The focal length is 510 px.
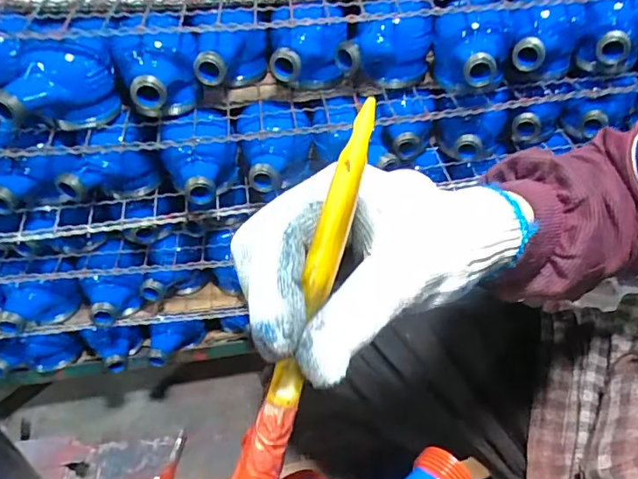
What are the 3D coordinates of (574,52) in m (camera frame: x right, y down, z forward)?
(0.300, -0.219, 0.596)

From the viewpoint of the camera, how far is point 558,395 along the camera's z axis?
0.44 meters

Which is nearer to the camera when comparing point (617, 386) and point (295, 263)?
point (295, 263)

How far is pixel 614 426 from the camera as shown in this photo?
365 mm

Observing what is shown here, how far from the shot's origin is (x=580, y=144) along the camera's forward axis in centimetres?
68.6

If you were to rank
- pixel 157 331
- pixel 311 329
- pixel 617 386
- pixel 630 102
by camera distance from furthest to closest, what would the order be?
1. pixel 157 331
2. pixel 630 102
3. pixel 617 386
4. pixel 311 329

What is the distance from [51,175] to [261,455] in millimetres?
481

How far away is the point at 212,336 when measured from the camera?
79.2 cm

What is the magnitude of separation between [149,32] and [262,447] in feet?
1.41

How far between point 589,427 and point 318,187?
34.0 centimetres

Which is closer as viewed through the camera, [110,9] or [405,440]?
[405,440]

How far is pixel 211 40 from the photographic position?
517 millimetres

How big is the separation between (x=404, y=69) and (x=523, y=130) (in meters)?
0.16

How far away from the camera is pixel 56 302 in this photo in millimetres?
702

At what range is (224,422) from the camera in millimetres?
803

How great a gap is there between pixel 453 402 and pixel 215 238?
1.347 feet

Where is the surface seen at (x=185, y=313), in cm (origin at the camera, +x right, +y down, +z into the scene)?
(-18.6, 10.4, 72.3)

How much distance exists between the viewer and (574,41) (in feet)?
1.90

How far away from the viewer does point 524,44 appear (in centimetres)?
53.6

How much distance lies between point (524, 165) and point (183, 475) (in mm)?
683

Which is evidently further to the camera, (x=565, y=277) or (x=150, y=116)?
(x=150, y=116)

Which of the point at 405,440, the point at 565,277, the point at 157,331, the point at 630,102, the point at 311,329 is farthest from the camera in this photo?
the point at 157,331

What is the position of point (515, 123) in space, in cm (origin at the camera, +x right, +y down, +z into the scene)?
(23.8, -13.9, 61.2)
